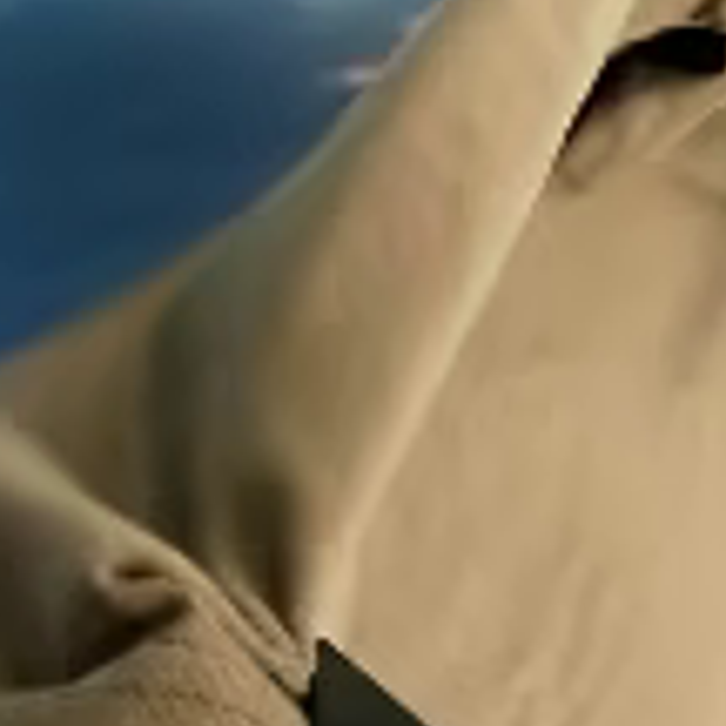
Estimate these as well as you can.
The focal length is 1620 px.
> Next, the distance between pixel [413, 3] and pixel [43, 110]. Give it in m. Number only.
0.145
> Length of the straight line joining pixel [36, 171] and pixel [211, 131]? Give it in m. Number only.
0.057
> need distance pixel [50, 43] to pixel [164, 70]
Give it in m. Number only.
0.035
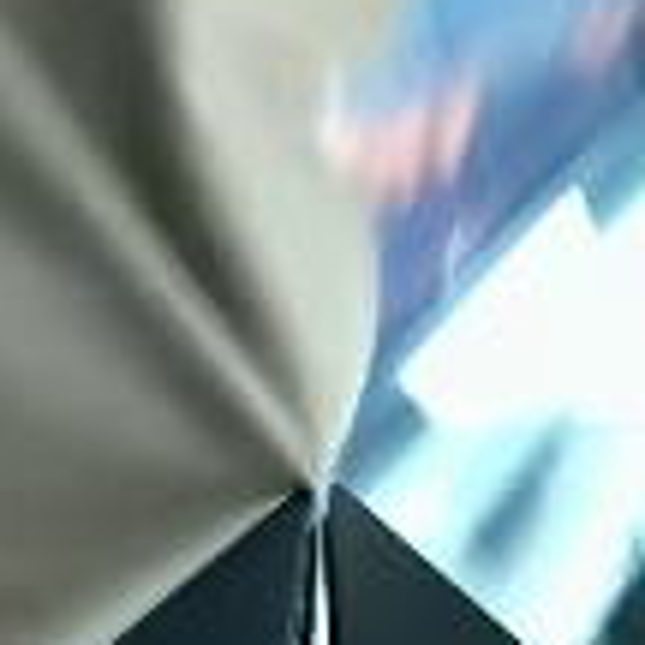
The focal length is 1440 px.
> Next, the distance between pixel [438, 450] and pixel [468, 486]. Give it in m. Number only.
0.024
> Length of the straight line joining pixel [612, 480] and pixel [570, 564]? Give it in m. Number only.
0.049
> need distance pixel [259, 122] to pixel [385, 576]
Give it in m. Number only.
0.301
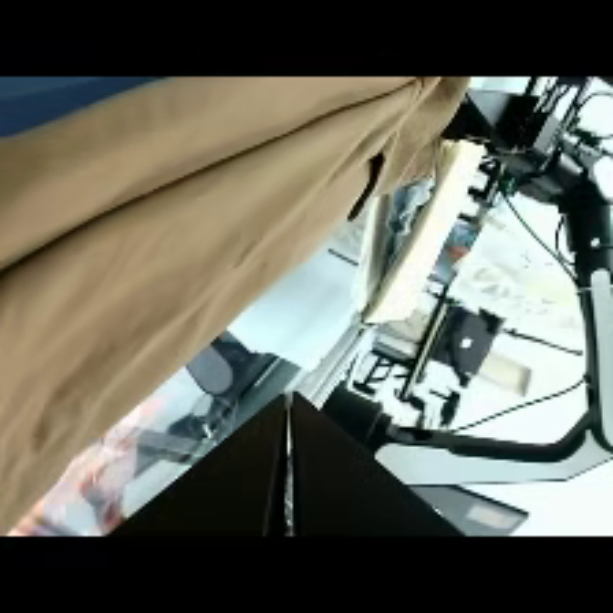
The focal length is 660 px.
> Next, the distance between pixel [272, 387] and pixel [362, 228]. Give it in m. Number only.
0.217
> Length of the straight line joining pixel [420, 521] and pixel [395, 493]? Give it in m. Number only.
0.009
> need distance pixel [458, 168] to pixel [444, 214]
Give it in m. Number only.
0.082
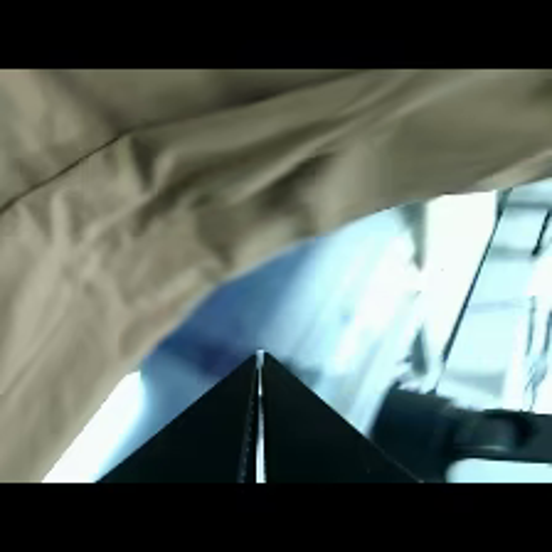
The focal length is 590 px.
> Next, the distance between pixel [425, 368] and pixel [378, 292]. Give it in m. Number only.
0.187
> Length of the straight line joining pixel [255, 250] and pixel [173, 316]? Give it in m. Number only.
0.088
> need distance pixel [117, 181] to pixel [89, 85]
Give it in m. Number only.
0.049
